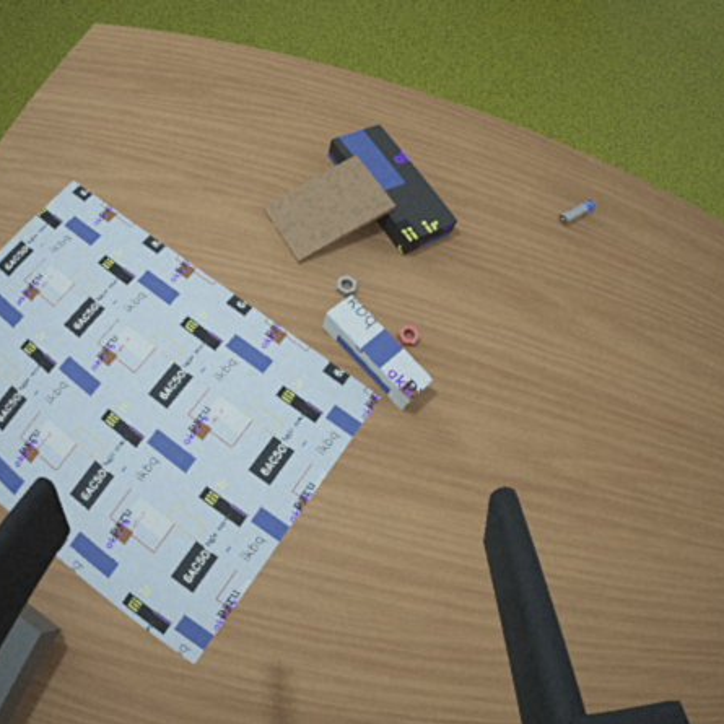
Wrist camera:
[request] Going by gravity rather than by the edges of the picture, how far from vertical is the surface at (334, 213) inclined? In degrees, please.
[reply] About 75°
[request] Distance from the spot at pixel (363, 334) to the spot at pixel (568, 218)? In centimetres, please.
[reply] About 23.1cm
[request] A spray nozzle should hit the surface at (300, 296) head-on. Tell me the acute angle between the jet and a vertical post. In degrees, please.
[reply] About 0°
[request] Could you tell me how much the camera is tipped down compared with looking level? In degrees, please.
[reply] About 66°
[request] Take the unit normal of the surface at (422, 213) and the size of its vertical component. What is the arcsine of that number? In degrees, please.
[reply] About 90°
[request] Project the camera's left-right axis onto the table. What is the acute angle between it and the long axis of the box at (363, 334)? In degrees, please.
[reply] About 46°
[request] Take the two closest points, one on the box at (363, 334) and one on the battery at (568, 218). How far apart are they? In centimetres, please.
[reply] About 21.1cm
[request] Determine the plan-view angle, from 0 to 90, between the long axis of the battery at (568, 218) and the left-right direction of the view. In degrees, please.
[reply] About 35°
